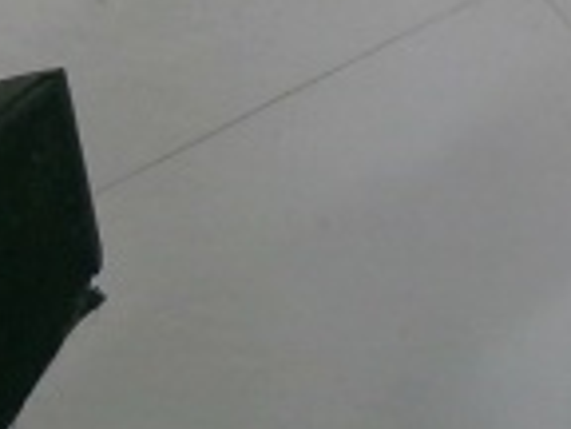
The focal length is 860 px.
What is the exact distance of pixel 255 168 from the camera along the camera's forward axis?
0.625 feet

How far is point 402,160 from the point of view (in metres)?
0.191

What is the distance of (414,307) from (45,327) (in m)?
0.104

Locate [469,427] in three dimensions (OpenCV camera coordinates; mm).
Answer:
(37, 43, 170)

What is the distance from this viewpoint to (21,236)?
82mm

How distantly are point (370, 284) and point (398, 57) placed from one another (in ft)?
0.183

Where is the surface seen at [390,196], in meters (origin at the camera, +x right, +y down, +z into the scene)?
(0.023, -0.004, 0.188)

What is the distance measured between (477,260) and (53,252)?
0.374ft

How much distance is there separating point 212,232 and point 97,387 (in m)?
0.037

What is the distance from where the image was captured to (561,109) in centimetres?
19.6

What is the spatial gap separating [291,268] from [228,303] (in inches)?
0.57

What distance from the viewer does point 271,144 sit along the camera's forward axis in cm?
19.3

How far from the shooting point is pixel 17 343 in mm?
83

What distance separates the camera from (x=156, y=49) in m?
0.201

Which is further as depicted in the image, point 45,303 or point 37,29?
point 37,29

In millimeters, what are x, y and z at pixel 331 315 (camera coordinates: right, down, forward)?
(10, 21, 179)

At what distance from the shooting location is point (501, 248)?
0.603 feet

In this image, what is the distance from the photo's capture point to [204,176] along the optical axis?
190mm

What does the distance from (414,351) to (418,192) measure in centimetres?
3.5
